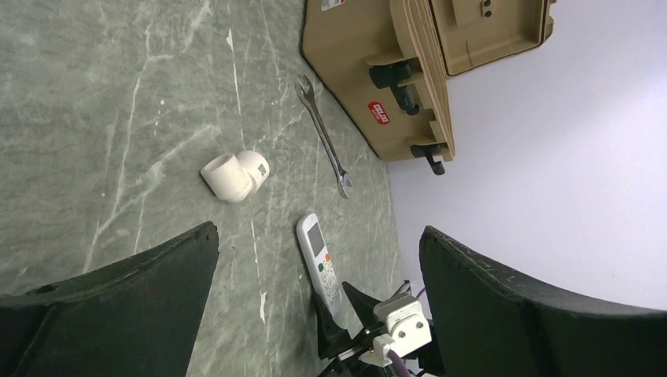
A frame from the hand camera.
[INFO] more distant of point (590,311) / point (490,249): point (490,249)
[INFO] lens-to-point (74,336) distance (cm): 6.6
[INFO] point (531,239) depth (from camera) (cm): 79.9
